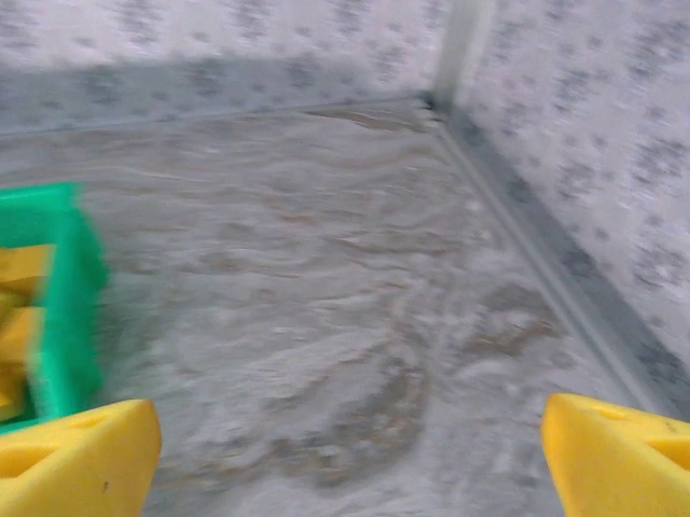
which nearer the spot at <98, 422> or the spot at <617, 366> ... the spot at <98, 422>
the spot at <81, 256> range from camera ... 29.1 centimetres
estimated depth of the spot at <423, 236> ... 39.7 centimetres
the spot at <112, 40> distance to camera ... 43.6 centimetres
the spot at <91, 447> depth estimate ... 7.1 centimetres
